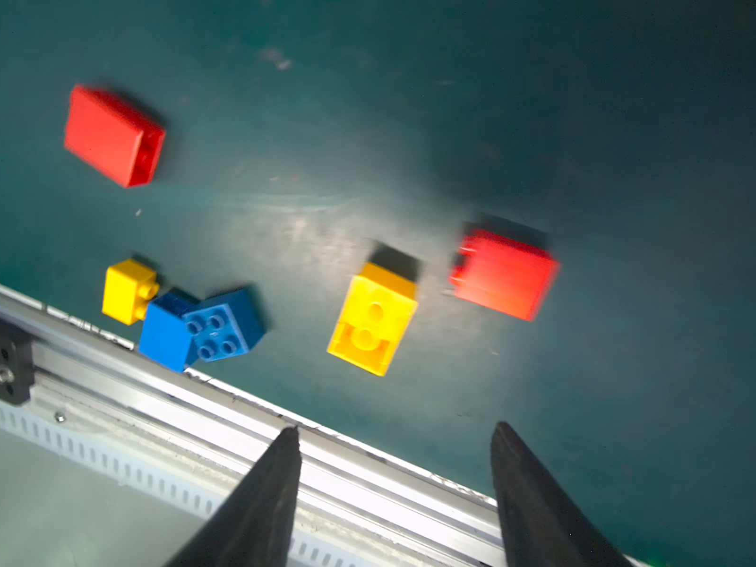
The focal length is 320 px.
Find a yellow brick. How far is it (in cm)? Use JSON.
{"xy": [133, 288], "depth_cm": 19.3}
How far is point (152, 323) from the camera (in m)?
0.198
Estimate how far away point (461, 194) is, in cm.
16.0
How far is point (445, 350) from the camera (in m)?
0.190
